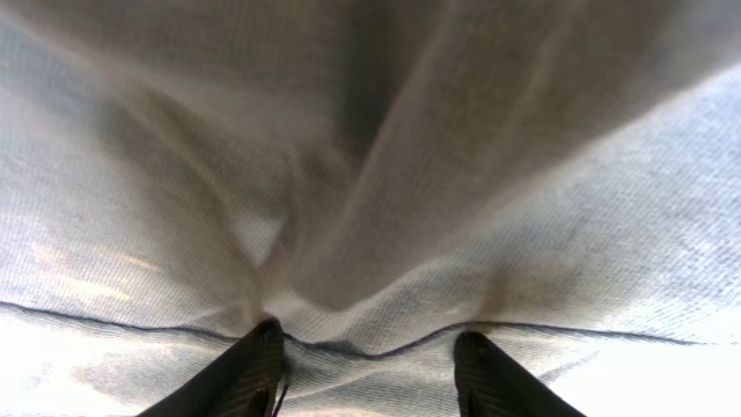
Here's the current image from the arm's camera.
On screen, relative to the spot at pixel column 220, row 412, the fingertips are higher.
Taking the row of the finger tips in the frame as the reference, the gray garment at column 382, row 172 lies above it.
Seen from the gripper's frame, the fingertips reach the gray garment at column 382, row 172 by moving 0.1 inches to the right, 1.9 inches up and 0.3 inches back.
